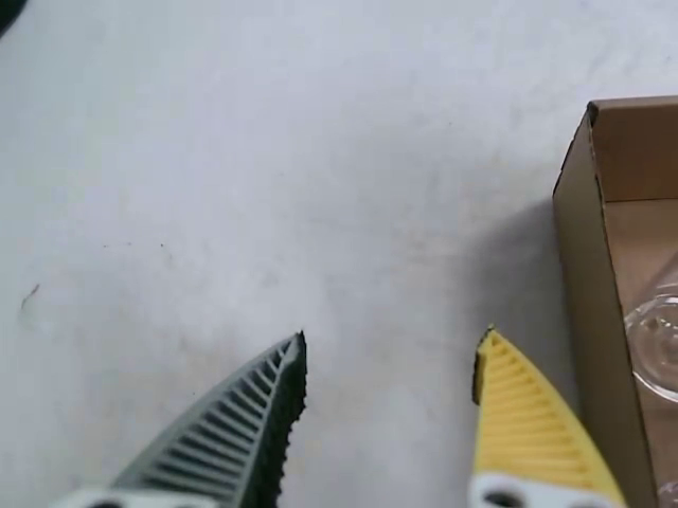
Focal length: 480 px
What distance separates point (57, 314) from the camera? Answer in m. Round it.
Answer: 0.21 m, roughly.
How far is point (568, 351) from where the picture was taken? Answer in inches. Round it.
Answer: It's roughly 7 in from the lens.
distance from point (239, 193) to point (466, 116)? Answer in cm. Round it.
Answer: I'd say 11 cm.
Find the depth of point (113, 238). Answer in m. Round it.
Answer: The depth is 0.22 m.
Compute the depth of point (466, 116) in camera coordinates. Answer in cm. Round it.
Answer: Maybe 23 cm.
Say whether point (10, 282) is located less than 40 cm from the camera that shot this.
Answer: Yes
